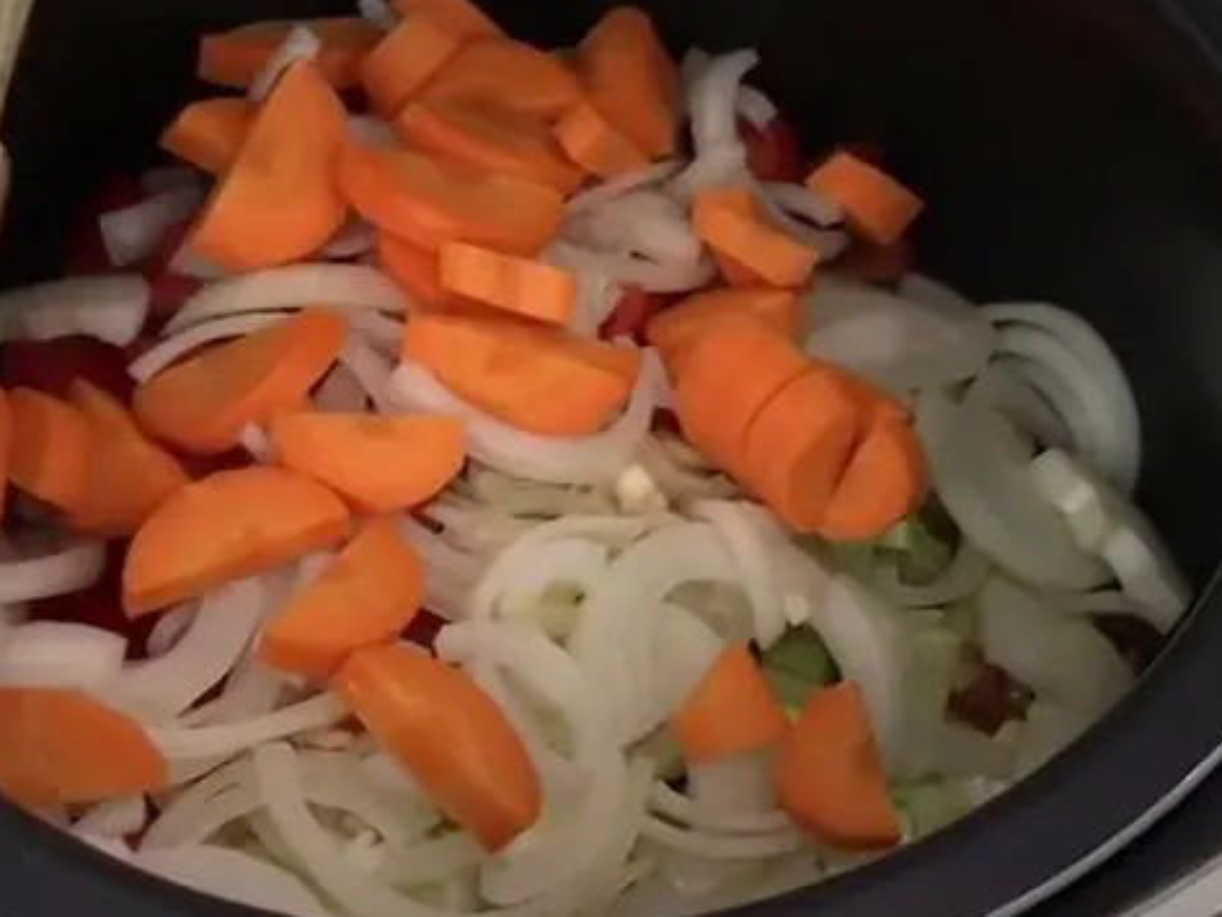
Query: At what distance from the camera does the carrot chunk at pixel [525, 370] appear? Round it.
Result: 60 cm
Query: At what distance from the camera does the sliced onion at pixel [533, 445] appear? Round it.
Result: 61 cm
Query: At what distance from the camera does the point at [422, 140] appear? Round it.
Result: 63 cm
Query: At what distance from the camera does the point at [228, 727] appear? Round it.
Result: 57 cm
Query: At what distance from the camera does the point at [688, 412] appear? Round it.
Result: 61 cm
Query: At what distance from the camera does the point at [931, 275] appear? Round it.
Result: 66 cm
